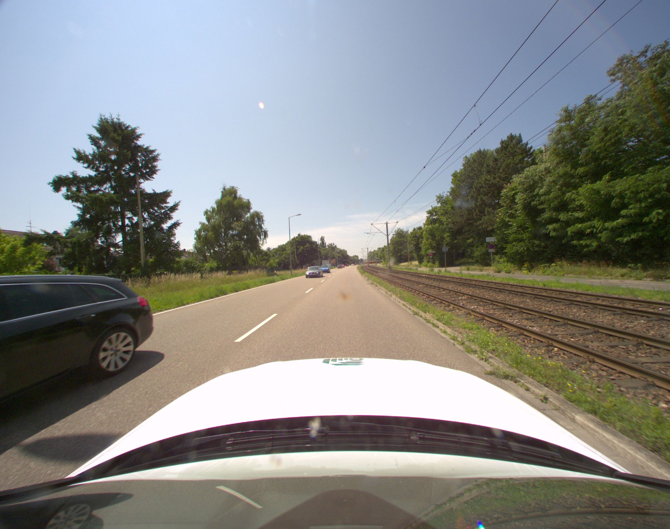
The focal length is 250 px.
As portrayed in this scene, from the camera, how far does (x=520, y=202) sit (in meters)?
20.8

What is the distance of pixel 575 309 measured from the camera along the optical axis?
22.5ft

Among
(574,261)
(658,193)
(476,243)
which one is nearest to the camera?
(658,193)

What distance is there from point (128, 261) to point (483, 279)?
30454 millimetres

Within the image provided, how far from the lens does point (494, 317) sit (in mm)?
6264

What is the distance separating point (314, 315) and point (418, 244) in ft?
195

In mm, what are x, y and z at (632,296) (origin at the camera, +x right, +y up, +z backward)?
(9703, -1083, -8311)

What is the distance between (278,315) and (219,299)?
602cm

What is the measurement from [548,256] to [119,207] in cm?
3831

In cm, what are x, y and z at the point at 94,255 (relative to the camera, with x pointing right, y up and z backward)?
(-2275, 69, -2327)

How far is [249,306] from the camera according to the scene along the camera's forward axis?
30.9 feet

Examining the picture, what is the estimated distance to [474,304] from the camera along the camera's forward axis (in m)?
8.80

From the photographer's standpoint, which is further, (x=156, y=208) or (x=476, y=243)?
(x=476, y=243)

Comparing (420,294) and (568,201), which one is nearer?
(420,294)

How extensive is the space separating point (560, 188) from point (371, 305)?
19.3m

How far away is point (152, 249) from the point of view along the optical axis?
24.2 meters

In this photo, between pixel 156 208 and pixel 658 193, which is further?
pixel 156 208

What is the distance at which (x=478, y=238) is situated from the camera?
3237 centimetres

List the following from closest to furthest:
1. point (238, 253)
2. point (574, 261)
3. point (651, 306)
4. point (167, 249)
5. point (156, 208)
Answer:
point (651, 306), point (574, 261), point (167, 249), point (156, 208), point (238, 253)

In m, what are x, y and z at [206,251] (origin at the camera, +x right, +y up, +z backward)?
(-20.81, 1.83, -39.21)

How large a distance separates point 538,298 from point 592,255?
1391 centimetres

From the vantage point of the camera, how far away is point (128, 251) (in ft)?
76.7

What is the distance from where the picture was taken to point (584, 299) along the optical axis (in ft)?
24.8
